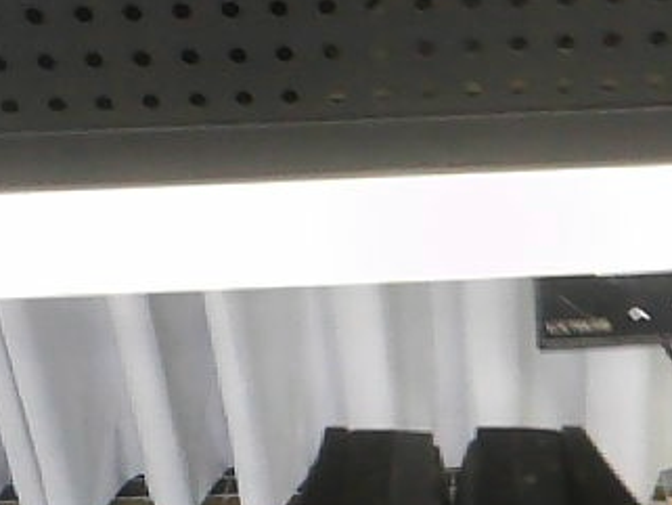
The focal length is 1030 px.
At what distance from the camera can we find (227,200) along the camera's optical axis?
0.387 meters

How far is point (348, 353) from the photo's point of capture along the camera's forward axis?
4.034 feet

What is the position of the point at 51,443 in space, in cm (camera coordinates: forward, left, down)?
(132.0, 34.1, 23.1)

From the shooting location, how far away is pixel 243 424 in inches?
50.79

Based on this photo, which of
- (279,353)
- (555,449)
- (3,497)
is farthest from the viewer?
(3,497)

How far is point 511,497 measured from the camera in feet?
0.324

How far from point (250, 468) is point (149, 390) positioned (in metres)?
0.165

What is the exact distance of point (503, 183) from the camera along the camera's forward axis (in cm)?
37.9

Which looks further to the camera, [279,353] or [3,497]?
[3,497]

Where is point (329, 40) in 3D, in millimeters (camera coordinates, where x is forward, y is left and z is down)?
(368, 2, -75)

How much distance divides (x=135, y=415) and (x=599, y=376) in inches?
22.16

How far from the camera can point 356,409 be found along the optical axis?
127.3 cm

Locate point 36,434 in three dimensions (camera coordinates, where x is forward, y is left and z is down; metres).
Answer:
(1.314, 0.356, 0.219)

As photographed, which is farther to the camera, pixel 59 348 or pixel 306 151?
pixel 59 348

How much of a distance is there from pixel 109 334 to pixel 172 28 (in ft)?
3.181

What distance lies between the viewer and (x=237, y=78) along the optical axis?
377mm

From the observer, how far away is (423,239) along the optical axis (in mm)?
373

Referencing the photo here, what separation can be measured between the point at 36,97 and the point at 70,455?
1.028 metres

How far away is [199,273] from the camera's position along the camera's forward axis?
15.17 inches

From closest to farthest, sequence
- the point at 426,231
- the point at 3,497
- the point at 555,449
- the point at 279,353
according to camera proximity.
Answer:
the point at 555,449 → the point at 426,231 → the point at 279,353 → the point at 3,497

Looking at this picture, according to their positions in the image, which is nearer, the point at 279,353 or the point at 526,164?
the point at 526,164

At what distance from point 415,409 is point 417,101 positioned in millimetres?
968

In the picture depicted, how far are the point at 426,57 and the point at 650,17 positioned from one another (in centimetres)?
8.0
